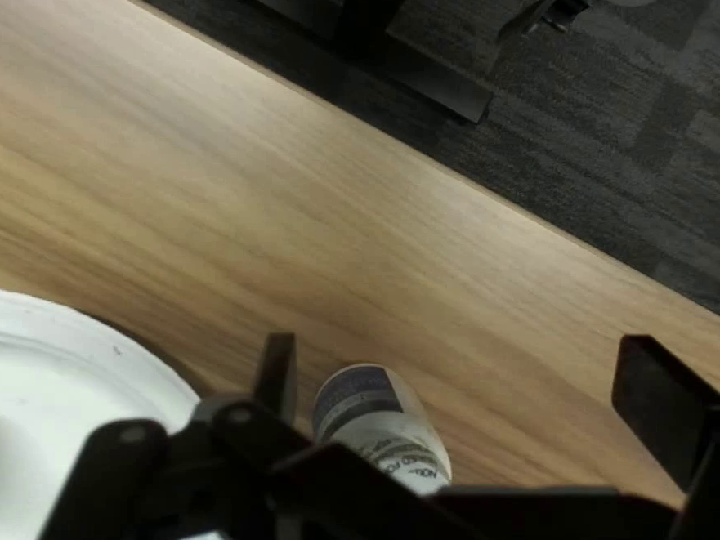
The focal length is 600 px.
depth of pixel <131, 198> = 0.240 metres
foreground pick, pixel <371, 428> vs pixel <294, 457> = pixel <294, 457>
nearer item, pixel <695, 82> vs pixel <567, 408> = pixel <567, 408>
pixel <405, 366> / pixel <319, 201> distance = 0.082 metres
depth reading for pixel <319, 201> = 0.249 metres
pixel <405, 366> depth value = 0.264 metres
